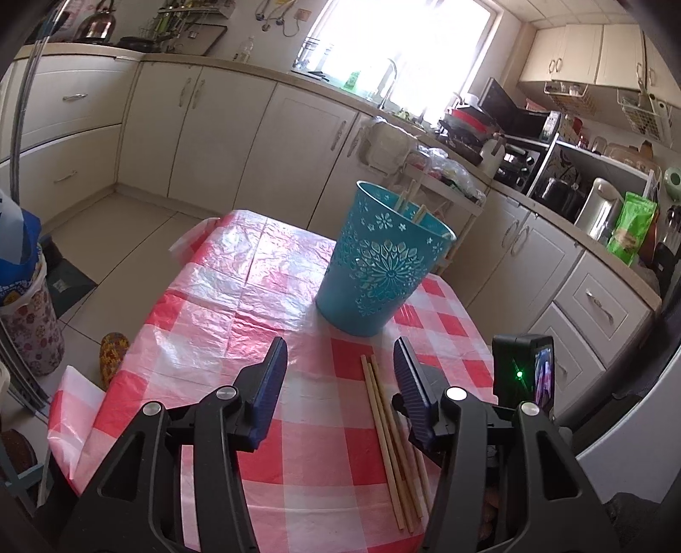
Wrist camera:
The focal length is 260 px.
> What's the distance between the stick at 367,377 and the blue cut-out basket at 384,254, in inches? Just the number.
5.1
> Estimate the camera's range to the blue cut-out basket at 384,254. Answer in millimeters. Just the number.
255
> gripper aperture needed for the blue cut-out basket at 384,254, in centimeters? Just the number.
10.2
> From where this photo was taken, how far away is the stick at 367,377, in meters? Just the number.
0.265
